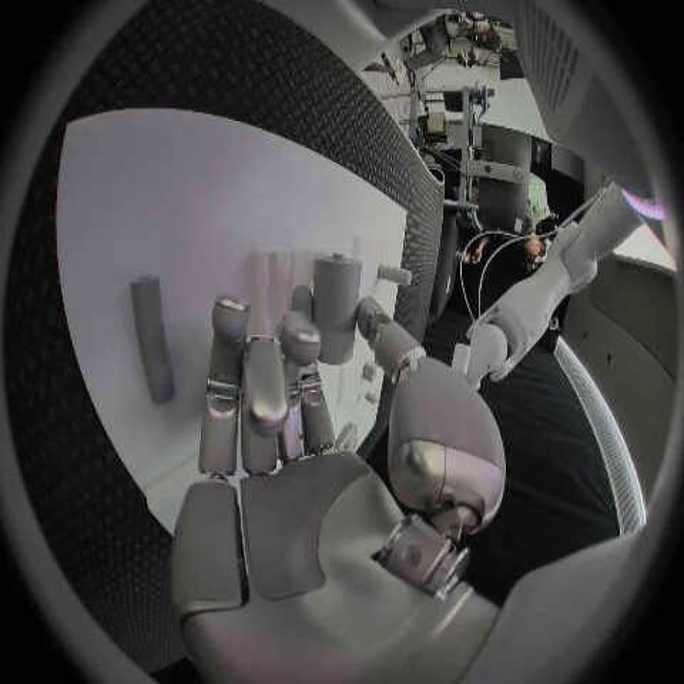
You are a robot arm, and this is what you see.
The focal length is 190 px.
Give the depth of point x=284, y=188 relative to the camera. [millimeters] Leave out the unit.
115
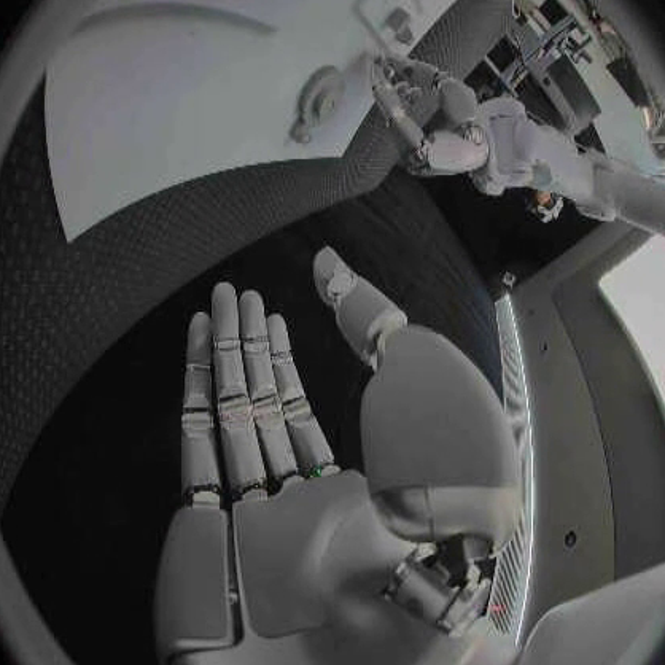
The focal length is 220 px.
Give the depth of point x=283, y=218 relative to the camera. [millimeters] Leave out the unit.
364
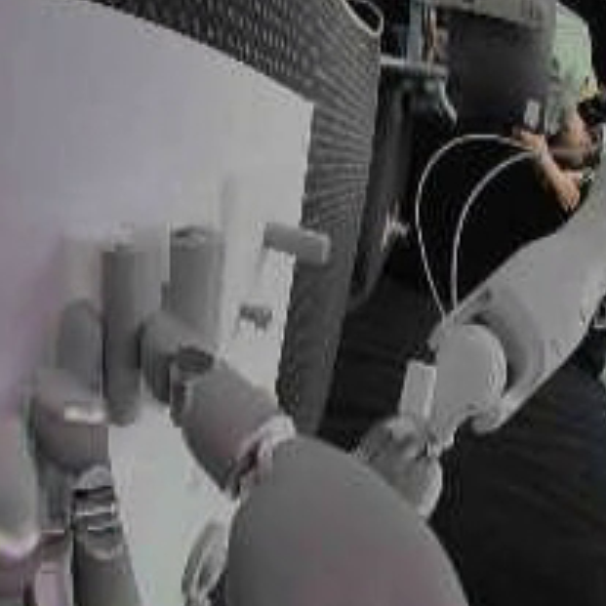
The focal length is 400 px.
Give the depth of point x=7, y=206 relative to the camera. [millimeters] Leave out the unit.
92
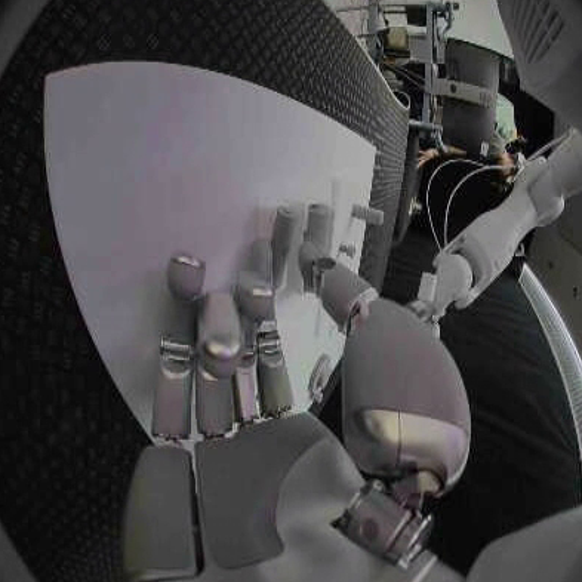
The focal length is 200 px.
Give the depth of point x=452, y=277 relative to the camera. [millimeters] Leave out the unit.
307
